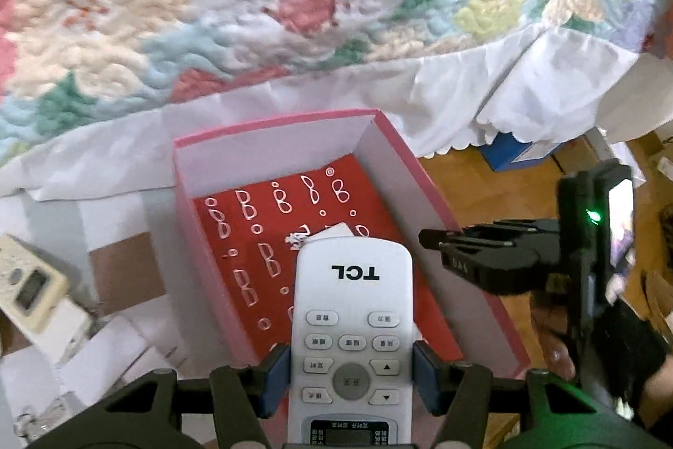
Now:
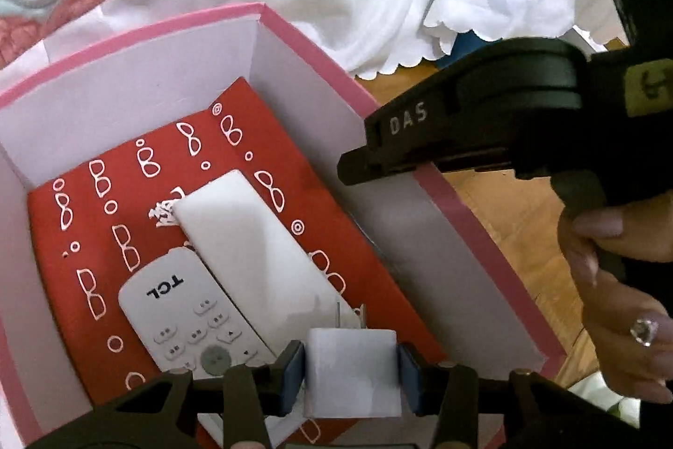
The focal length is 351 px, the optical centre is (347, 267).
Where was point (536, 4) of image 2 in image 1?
[565, 117]
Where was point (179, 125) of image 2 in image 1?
[302, 177]
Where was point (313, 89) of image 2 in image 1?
[407, 183]
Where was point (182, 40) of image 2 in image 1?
[325, 124]
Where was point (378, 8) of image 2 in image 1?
[449, 112]
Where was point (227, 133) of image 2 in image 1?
[337, 192]
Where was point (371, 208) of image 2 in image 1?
[429, 265]
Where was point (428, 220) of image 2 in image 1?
[463, 280]
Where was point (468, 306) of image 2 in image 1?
[477, 331]
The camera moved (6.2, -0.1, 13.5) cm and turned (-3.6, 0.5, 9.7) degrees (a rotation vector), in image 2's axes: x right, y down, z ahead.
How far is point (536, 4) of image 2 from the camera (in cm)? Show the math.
Same point in image 1: (565, 117)
Lens distortion: too large to triangulate
Depth ≈ 27.4 cm
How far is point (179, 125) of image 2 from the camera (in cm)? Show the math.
Same point in image 1: (302, 177)
Lens distortion: too large to triangulate
Depth ≈ 23.5 cm
